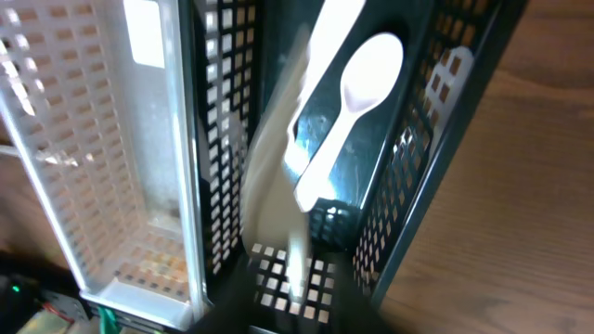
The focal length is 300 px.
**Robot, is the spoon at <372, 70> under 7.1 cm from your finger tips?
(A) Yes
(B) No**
B

